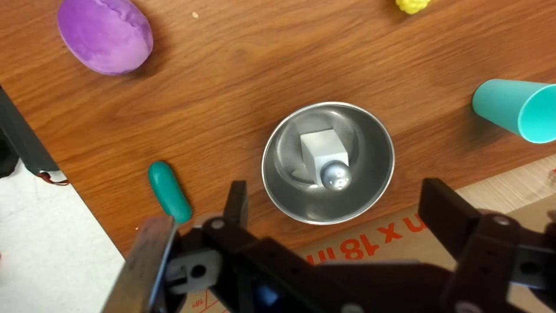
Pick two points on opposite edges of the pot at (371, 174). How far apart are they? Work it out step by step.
Actual span ≈ 12.2 cm
Opposite edges: (327, 102), (327, 224)
Span in the image = 224 - 102 = 122 px
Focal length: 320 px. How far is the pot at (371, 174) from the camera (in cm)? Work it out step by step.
Depth = focal length × actual span / span in the image = 320 × 12.2 / 122 = 32.0 cm
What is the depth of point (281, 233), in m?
0.373
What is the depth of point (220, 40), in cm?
28.8
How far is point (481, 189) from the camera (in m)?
0.364
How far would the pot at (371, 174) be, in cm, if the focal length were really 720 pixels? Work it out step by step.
Depth = focal length × actual span / span in the image = 720 × 12.2 / 122 = 72.0 cm
